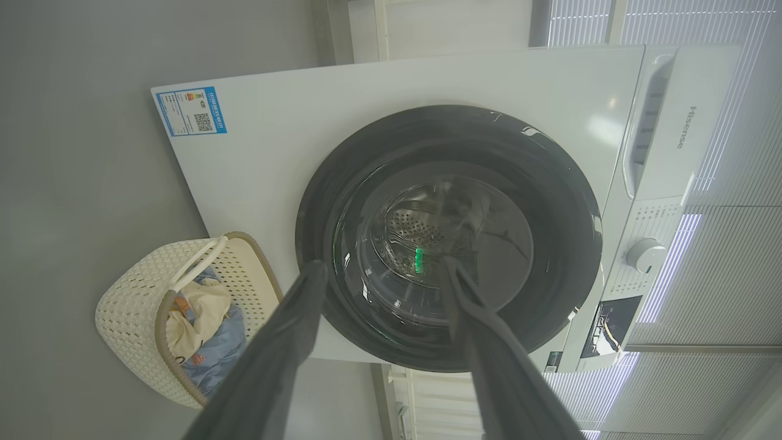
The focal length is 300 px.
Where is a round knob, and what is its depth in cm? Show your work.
Pixel: (646, 255)
Edge pixels: (637, 270), (656, 240)
Span in pixels = √((656 - 637)² + (270 - 240)²) = 36 px
True span ≈ 5.5 cm
Depth = focal length · true span / span in pixels = 300 · 5.5 / 36 = 45.8 cm
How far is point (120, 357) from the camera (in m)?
0.402
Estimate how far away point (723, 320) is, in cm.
158.3
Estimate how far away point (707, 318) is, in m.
1.608
